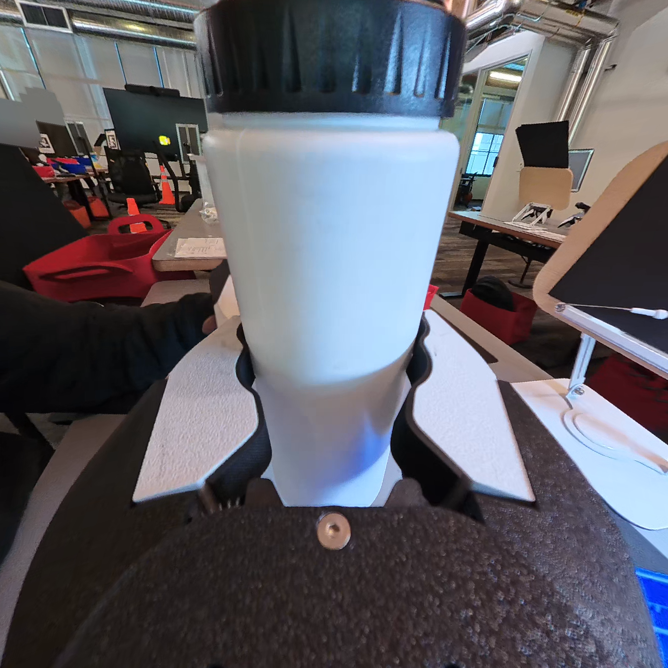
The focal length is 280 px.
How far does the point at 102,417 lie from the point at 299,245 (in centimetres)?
45.6

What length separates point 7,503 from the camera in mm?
268

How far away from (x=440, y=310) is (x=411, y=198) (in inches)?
27.69

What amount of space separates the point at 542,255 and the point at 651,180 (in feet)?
4.955

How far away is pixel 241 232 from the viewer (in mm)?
72

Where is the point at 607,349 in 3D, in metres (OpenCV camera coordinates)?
(1.890, 0.109, 1.933)

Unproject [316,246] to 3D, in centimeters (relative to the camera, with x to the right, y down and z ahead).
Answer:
(-0.4, -2.1, 6.7)

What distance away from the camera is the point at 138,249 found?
1.069 metres

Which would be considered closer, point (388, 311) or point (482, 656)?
point (482, 656)

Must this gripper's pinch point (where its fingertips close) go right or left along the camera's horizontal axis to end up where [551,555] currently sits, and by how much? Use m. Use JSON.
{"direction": "right", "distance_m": 0.039}

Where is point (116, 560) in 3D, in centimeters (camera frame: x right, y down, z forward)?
(-3.8, 4.0, 4.9)

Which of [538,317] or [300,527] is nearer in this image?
[300,527]

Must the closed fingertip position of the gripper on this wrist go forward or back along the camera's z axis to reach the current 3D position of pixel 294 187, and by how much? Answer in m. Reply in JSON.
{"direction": "back", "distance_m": 0.084}

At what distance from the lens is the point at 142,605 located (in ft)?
0.136

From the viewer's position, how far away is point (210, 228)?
1092mm

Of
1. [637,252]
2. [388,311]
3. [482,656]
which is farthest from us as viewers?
[637,252]

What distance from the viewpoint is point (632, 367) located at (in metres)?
1.300

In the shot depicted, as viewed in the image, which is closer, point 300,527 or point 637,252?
point 300,527

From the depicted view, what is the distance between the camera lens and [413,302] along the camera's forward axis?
8.7 centimetres

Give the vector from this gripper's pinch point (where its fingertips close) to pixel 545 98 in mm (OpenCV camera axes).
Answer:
(3028, -3362, 3864)

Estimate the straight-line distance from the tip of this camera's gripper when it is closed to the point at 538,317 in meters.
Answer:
2.794

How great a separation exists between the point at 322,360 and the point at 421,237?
45 millimetres

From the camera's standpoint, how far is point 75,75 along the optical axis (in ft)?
16.206

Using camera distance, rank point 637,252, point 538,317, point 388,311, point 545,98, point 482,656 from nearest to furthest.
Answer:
point 482,656, point 388,311, point 637,252, point 538,317, point 545,98

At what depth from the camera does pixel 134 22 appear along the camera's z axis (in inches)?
179.92

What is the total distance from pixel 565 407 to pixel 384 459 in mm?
463

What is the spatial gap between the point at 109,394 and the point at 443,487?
1.434 ft
